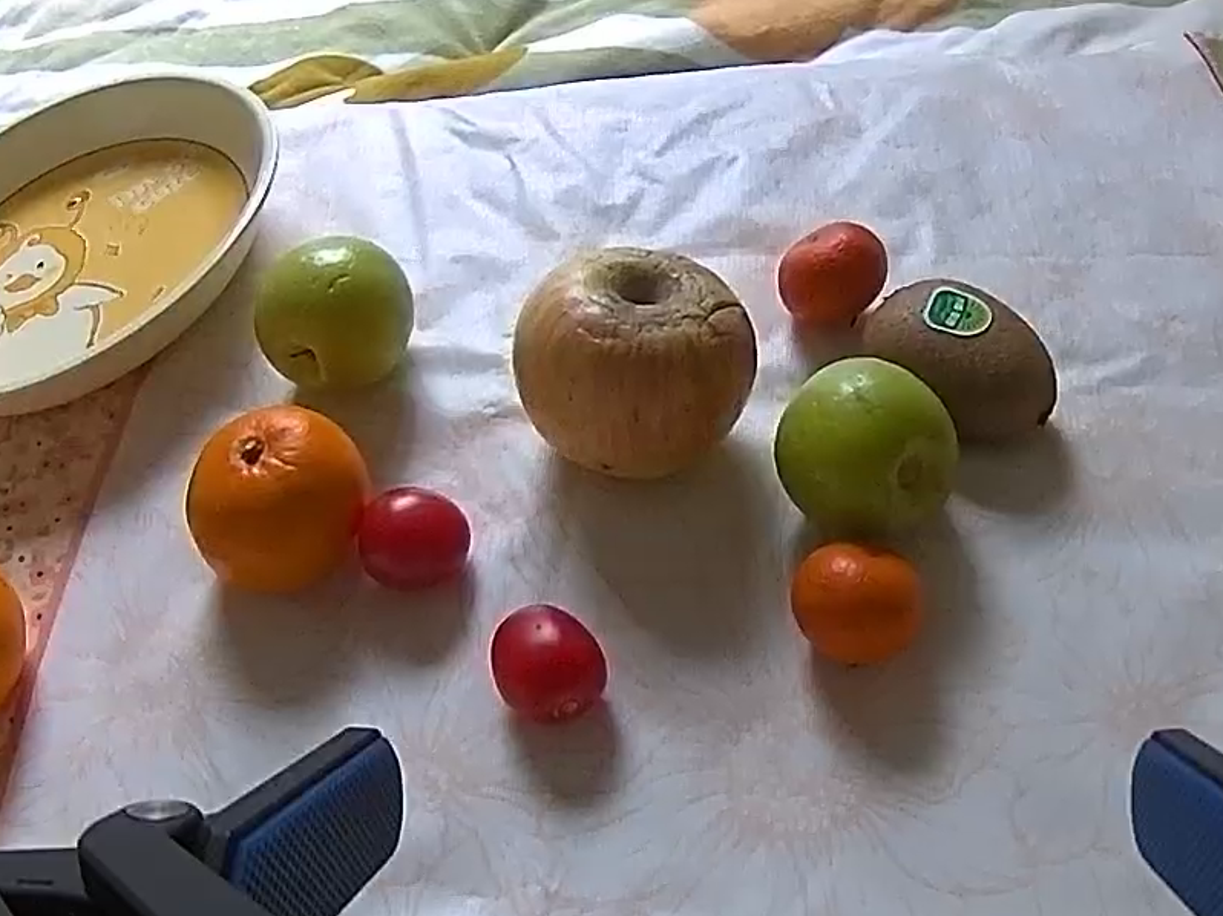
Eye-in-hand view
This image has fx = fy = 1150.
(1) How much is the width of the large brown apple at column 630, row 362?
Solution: 71mm
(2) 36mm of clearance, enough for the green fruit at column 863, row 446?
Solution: No
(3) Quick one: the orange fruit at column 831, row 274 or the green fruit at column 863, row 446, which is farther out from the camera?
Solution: The orange fruit
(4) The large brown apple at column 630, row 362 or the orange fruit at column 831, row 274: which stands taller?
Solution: The large brown apple
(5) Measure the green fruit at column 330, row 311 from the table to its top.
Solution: 49mm
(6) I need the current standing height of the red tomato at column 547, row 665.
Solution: 21mm
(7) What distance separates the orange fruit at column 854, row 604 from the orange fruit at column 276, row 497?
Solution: 168mm
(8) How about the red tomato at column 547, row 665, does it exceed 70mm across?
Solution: No
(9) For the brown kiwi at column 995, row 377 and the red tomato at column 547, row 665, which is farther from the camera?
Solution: The brown kiwi
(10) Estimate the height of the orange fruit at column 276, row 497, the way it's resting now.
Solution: 42mm
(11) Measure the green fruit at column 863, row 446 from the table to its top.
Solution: 44mm
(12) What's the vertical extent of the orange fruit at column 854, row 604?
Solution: 27mm
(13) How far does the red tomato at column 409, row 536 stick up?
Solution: 23mm
